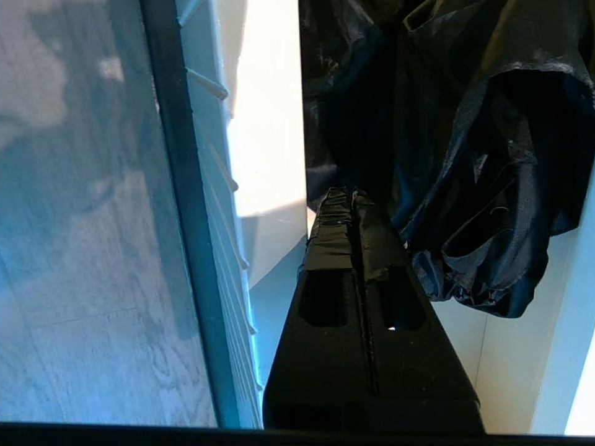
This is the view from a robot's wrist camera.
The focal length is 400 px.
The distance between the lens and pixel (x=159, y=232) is 52 centimetres.
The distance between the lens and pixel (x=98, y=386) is 58 centimetres.
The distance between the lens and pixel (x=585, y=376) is 18 centimetres.
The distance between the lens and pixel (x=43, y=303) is 51 centimetres.
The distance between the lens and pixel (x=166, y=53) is 44 centimetres.
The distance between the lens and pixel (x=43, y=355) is 54 centimetres.
